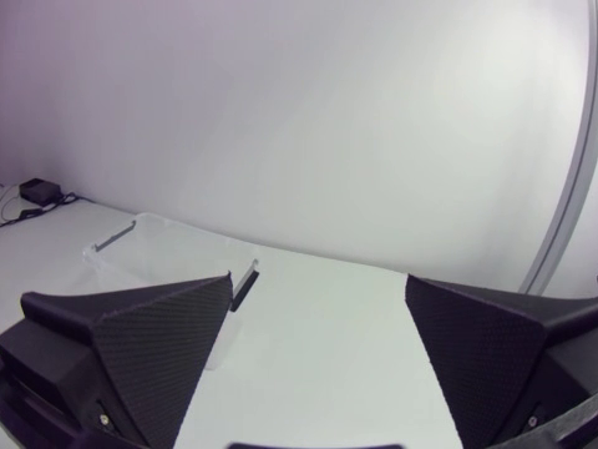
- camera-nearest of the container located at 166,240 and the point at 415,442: The point at 415,442.
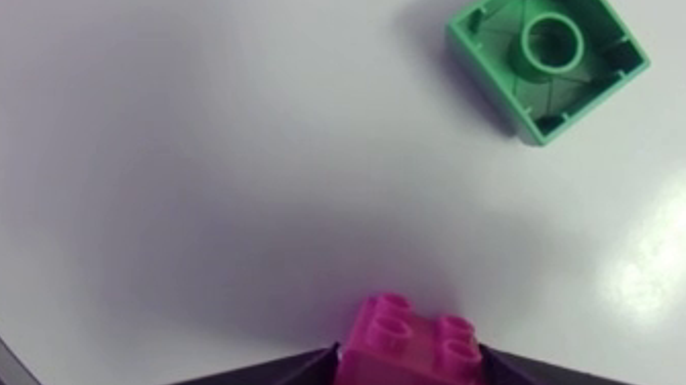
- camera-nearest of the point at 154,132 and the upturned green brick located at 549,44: The upturned green brick located at 549,44.
